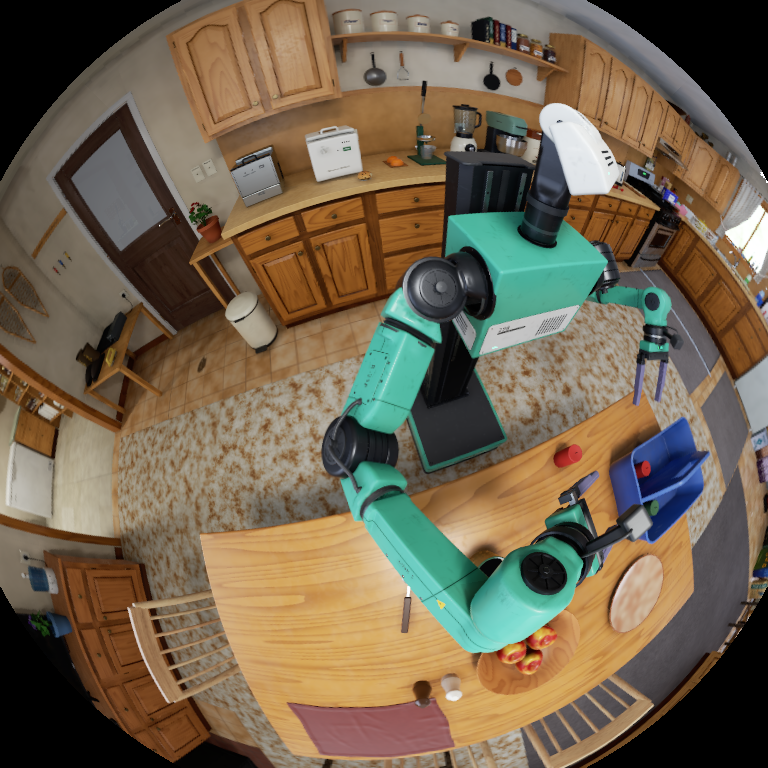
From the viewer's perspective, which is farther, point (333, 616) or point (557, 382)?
point (557, 382)

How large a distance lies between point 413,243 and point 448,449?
114.8 cm

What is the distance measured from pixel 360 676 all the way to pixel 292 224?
5.589 ft

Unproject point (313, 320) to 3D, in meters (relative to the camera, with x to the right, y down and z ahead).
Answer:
(-0.510, -0.459, 1.808)

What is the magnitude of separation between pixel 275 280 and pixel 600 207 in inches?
97.48

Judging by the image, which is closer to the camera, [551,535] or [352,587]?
[551,535]

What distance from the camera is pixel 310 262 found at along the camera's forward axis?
1325 mm

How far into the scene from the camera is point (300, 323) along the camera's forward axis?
70.72 inches

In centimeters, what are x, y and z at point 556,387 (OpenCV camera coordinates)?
(108.7, 2.2, 140.1)

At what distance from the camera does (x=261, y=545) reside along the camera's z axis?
51.6 cm

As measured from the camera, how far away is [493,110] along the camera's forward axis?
98.9cm

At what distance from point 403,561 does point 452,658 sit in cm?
49.4

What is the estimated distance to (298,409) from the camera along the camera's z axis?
1501 millimetres

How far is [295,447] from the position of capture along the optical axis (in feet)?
4.585

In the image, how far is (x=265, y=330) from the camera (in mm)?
1637

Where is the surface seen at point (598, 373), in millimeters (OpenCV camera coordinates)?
(1508, -74, 1406)

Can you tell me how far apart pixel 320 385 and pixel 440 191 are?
1313 millimetres

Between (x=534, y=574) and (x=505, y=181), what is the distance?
0.533 m

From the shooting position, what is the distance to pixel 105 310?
134.6 cm

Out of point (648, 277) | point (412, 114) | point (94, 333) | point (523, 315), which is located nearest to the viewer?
point (523, 315)

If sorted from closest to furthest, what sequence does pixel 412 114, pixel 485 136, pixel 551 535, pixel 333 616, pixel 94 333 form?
pixel 551 535 → pixel 333 616 → pixel 412 114 → pixel 485 136 → pixel 94 333

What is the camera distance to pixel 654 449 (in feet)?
1.606
